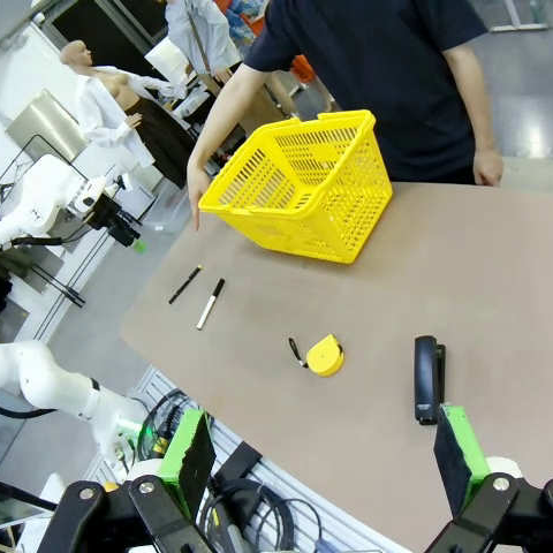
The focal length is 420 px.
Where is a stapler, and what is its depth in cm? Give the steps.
Pixel: (427, 378)
Edge pixels: (429, 335), (429, 424)
Apparent span = 424 − 335 = 89 px
Actual span ≈ 12.0 cm
Distance = focal length × actual span / apparent span = 420 × 12.0 / 89 = 56.6 cm
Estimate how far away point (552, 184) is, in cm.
174.8
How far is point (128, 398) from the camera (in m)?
1.081
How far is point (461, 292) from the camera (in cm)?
62.6
